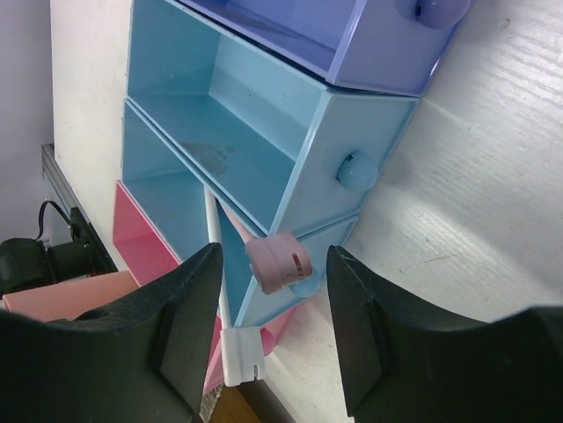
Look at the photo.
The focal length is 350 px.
Need depth of point column 167, row 269 from the camera.
12.5 in
Need depth of point column 180, row 26 from the camera.
9.3 in
Need depth of point column 395, row 75 from the camera.
5.6 in
Need depth of point column 125, row 271 from the camera.
15.7 in
Need depth of point column 468, row 293 from the camera.
6.9 in
Need depth of point column 349, row 103 from the camera.
5.2 in
What's the camera depth reading for point column 269, row 100?
9.4 in
How far is point column 395, row 75 located from point column 180, row 26?
6.5 in
